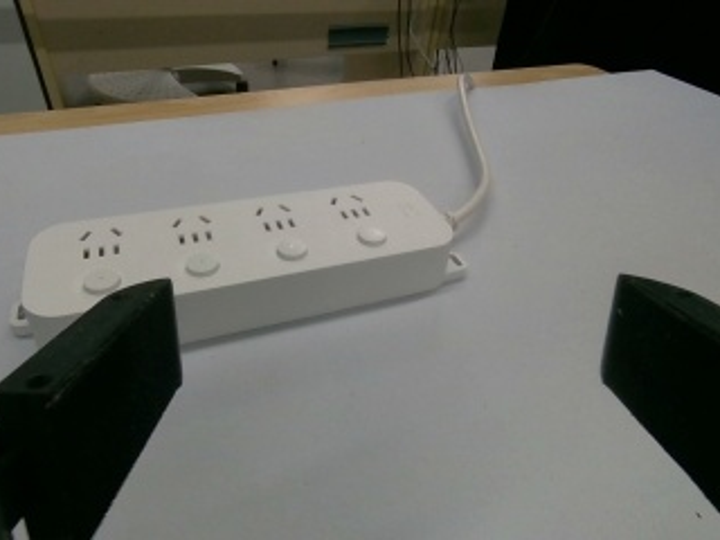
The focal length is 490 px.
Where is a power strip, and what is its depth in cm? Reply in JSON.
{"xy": [268, 262], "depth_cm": 22.6}
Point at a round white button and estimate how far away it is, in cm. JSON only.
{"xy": [104, 280], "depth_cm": 20.6}
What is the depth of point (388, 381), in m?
0.22
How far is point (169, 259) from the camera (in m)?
0.22
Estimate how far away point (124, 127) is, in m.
0.38
